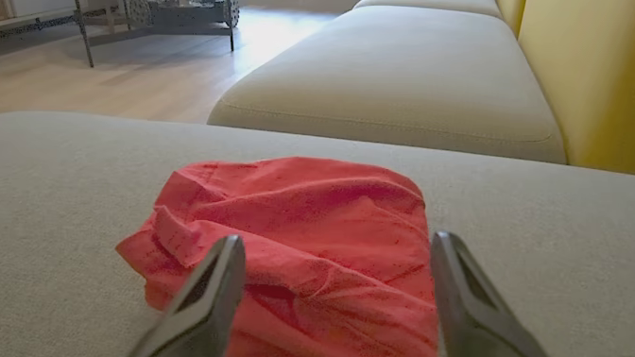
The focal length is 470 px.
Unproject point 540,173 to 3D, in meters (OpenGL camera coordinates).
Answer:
(0.215, 0.005, -0.446)

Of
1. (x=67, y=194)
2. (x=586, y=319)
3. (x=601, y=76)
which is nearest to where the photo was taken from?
(x=586, y=319)

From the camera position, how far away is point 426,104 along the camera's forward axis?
2.382 feet

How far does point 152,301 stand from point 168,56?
8.034 ft

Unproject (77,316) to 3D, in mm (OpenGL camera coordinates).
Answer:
(-142, -82, -273)

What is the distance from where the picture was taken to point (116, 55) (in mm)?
2489

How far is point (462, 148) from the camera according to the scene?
2.235 feet

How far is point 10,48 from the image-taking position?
8.483 ft

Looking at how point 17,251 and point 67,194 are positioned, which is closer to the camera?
point 17,251

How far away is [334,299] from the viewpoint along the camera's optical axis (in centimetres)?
21.4

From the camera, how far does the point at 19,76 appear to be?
2.138m

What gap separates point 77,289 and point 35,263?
1.84 inches

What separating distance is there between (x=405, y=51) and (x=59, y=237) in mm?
816

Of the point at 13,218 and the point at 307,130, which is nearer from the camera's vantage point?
the point at 13,218

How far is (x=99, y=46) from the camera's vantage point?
8.629ft

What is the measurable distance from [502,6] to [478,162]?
181.0 cm

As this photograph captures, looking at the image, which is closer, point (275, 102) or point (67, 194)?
point (67, 194)

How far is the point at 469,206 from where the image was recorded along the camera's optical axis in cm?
38.0

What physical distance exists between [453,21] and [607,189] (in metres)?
1.092

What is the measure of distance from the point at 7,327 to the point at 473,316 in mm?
286

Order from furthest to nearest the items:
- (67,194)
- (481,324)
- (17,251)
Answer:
(67,194) → (17,251) → (481,324)

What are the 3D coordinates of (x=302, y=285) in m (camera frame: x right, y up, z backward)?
(-0.007, -0.050, -0.216)

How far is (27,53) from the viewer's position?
248.1 centimetres
